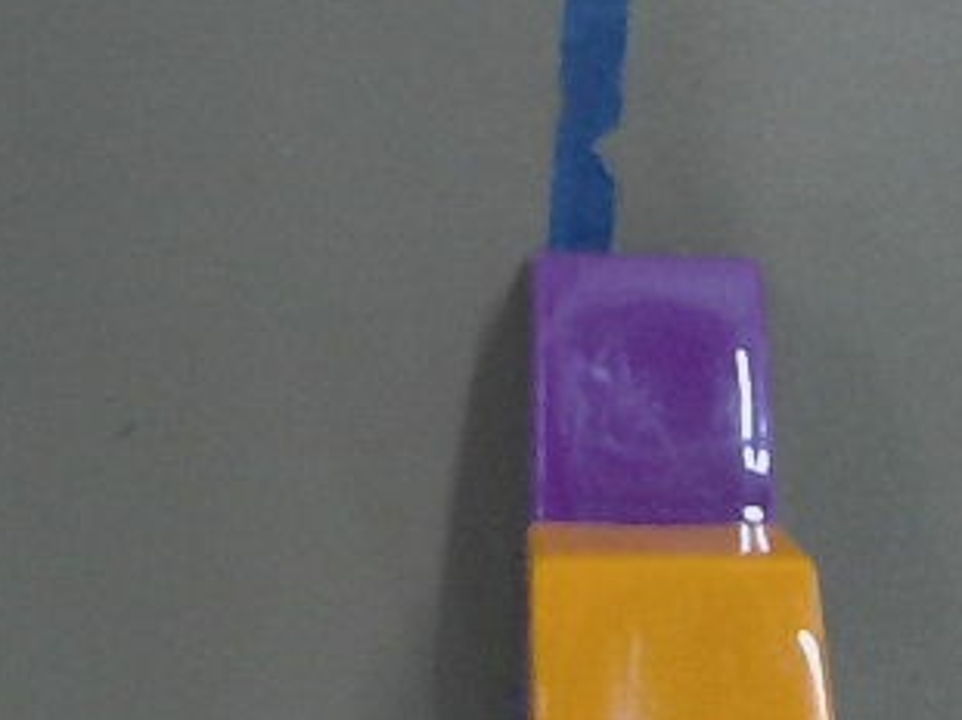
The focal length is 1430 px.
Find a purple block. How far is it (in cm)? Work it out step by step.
Pixel: (647, 342)
Opposite edges: (535, 387), (764, 387)
Size in the image = 764 − 535 = 229 px
Real size ≈ 3.0 cm
Distance from the camera = focal length × real size / size in the image = 1430 × 3.0 / 229 = 18.7 cm
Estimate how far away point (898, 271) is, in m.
0.214
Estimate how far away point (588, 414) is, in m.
0.183
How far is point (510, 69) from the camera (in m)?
0.214
